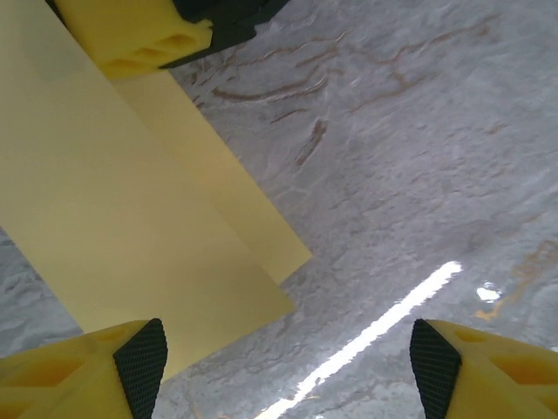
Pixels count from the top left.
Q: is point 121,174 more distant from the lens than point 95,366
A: yes
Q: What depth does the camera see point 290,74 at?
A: Somewhere near 15.8 centimeters.
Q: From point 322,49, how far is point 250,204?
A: My estimate is 8.0 centimeters.
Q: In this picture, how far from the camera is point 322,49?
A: 16.0 centimeters, roughly.
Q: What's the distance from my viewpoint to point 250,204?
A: The camera is 15.3 centimeters from point 250,204.
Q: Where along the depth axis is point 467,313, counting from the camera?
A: 16.0 centimeters or so.
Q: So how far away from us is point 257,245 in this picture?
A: About 15.2 centimeters.
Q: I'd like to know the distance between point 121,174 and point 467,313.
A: Around 16.1 centimeters, point to point.
